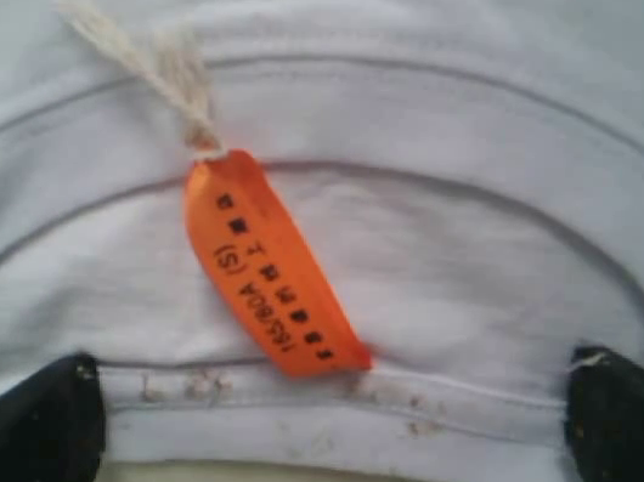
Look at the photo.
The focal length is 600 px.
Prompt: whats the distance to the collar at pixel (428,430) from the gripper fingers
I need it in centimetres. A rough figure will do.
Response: About 2 cm from the collar at pixel (428,430).

